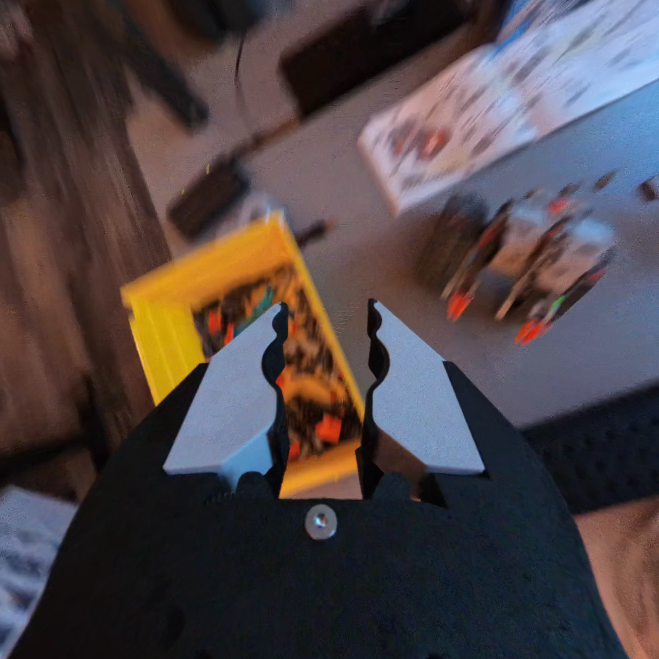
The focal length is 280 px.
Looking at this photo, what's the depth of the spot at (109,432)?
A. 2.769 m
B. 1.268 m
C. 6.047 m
B.
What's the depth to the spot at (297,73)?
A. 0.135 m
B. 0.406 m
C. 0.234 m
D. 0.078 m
B.
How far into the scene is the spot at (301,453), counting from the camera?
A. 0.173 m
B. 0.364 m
B.
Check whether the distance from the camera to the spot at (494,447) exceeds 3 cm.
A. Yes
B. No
A.
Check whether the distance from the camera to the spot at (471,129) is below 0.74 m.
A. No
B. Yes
B.
